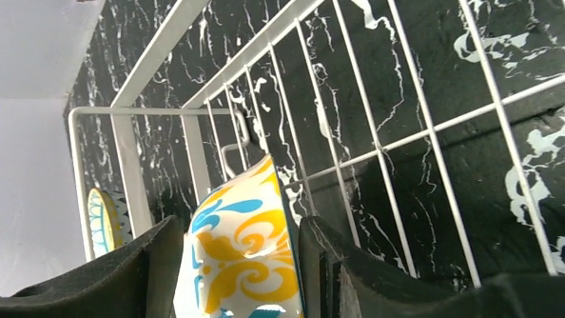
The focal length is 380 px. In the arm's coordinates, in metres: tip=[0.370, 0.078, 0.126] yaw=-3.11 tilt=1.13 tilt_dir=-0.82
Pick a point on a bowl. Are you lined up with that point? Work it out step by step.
Bowl: at (238, 279)
Spot straight below the gripper: (240, 222)
Gap right in the image ≈ 0.009 m
Gap up in the image ≈ -0.018 m
Image right, in the arm's axes = (cos(yaw), sin(yaw)) = (cos(-3.11), sin(-3.11)) = (-1.000, -0.032)
Image up, in the arm's axes = (-sin(yaw), cos(yaw)) = (0.032, -1.000)
Move = gap right * image right + gap up * image up = 0.009 * (-1.000, -0.032) + (-0.018) * (0.032, -1.000) = (-0.010, 0.018) m
New position = tip + move = (0.370, 0.078) + (-0.010, 0.018) = (0.360, 0.096) m
Length of the move = sqrt((-0.010)^2 + 0.018^2) = 0.021 m
Lined up (within 0.02 m)? 0.021 >= 0.02, so no
